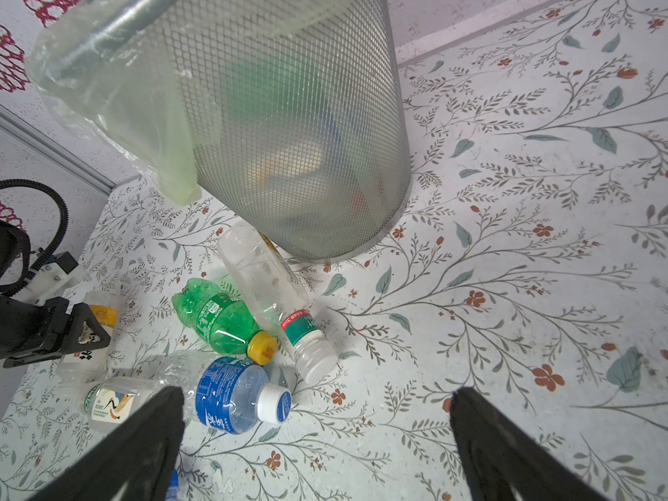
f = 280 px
Compute the depth of the spot at pixel column 348, row 330 in camera coordinates. A rough figure will do.
Answer:
about 314 millimeters
Compute the depth of the spot at pixel column 44, row 348 in camera coordinates. A rough figure will do.
Answer:
about 334 millimeters
Compute the depth of the spot at pixel column 420, row 482 in camera coordinates. A rough figure will do.
Answer:
about 237 millimeters
Compute the depth of the spot at pixel column 73, row 107 in camera coordinates. A rough figure will do.
Answer:
about 149 millimeters
Compute the depth of the spot at pixel column 513, row 405 in camera coordinates. A rough figure will do.
Answer:
about 237 millimeters
Compute the depth of the spot at pixel column 37, row 113 in camera coordinates. A rough figure will do.
Answer:
about 588 millimeters
